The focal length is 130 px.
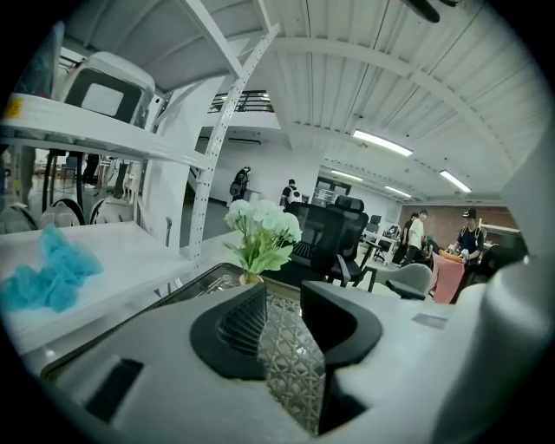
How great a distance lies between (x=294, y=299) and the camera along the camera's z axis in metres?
0.391

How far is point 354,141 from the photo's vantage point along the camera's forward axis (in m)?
2.483

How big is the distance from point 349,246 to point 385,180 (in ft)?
13.062

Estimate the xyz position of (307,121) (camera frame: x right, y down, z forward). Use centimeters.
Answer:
(61.3, -225.6, 254.0)

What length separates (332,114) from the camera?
202.9 cm

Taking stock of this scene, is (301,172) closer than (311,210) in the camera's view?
No

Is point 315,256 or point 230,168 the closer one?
point 315,256

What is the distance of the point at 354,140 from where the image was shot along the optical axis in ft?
8.128

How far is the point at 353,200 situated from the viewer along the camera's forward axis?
56.82 inches

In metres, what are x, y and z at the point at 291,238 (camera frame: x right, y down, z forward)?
(0.022, 0.034, 0.254)

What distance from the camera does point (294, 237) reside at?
25.7 centimetres

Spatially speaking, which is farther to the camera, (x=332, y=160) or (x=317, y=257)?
(x=332, y=160)

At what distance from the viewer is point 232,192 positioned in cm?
360.5

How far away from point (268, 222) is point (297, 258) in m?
0.911

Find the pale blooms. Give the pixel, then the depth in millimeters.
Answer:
(263, 223), 203 millimeters

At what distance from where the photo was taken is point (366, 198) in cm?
390.9

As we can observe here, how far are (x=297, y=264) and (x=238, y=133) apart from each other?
177.42 inches

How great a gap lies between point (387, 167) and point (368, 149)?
42.42 inches
